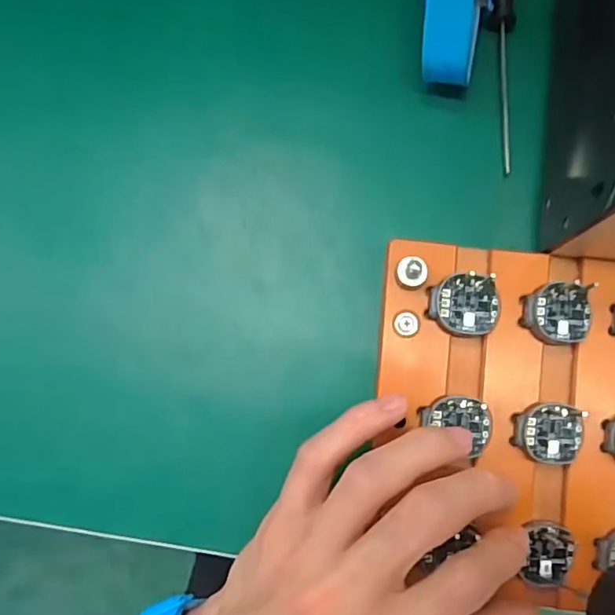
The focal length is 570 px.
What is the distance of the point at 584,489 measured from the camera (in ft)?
0.706

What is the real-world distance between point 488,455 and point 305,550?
0.084 metres

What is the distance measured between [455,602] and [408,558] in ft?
0.079

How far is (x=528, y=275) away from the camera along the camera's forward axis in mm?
230

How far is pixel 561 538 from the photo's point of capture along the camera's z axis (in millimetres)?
209

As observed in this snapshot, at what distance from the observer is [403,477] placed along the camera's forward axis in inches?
6.90

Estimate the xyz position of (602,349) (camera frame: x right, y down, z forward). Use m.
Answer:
(0.123, 0.017, 0.223)

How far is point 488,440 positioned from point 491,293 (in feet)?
0.197

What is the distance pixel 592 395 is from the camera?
22.1 centimetres

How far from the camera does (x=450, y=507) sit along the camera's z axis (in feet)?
0.552

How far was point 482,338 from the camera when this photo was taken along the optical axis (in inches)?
8.96

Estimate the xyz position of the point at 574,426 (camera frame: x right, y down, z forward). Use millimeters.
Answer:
(109, 49, 216)

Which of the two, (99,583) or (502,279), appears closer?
(502,279)

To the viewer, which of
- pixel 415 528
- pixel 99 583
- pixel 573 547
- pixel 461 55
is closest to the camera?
pixel 415 528

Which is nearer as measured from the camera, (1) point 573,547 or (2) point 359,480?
(2) point 359,480

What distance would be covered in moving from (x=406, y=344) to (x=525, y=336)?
50 millimetres

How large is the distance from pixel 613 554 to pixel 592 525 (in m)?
0.014

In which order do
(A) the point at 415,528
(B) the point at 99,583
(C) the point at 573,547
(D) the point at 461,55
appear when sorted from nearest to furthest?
(A) the point at 415,528 → (C) the point at 573,547 → (D) the point at 461,55 → (B) the point at 99,583

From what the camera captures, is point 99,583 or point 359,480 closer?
point 359,480

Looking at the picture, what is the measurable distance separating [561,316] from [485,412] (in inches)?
2.02

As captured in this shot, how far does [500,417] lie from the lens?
8.72 inches

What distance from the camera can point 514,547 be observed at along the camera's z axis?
0.192 meters

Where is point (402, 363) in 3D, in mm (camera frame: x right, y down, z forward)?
(39, 23, 227)
